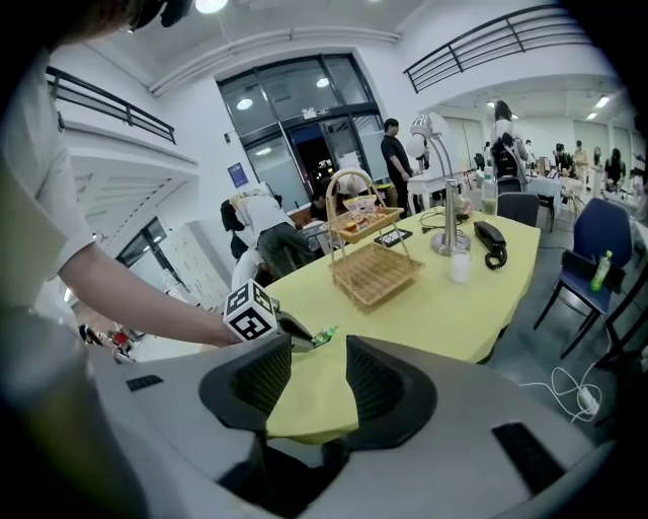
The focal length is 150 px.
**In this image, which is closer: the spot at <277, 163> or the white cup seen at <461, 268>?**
The white cup seen at <461, 268>

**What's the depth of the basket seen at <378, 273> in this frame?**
0.49 m

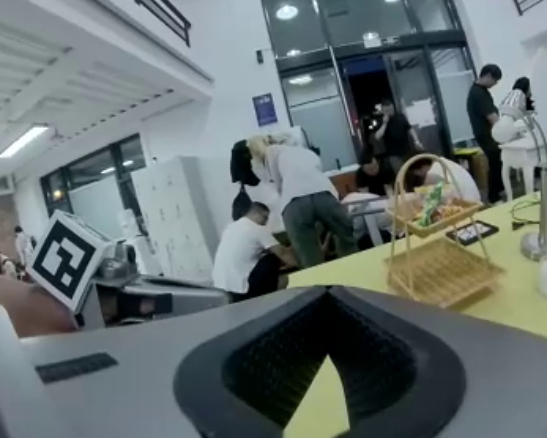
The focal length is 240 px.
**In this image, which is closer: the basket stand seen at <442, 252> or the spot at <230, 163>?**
The basket stand seen at <442, 252>

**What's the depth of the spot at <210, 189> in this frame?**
3.67 m

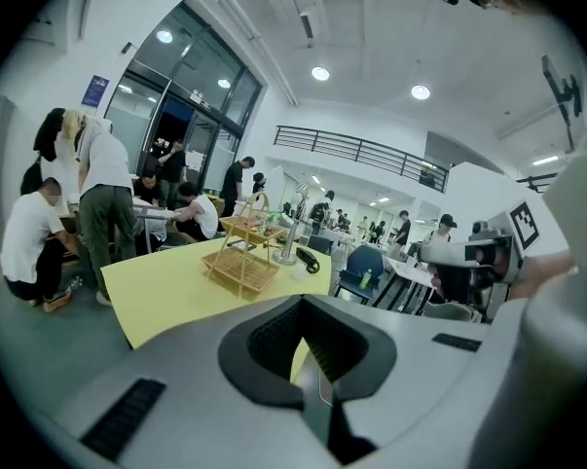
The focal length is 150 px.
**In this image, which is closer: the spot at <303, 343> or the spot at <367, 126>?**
The spot at <303, 343>

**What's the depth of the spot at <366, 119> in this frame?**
3.70 m

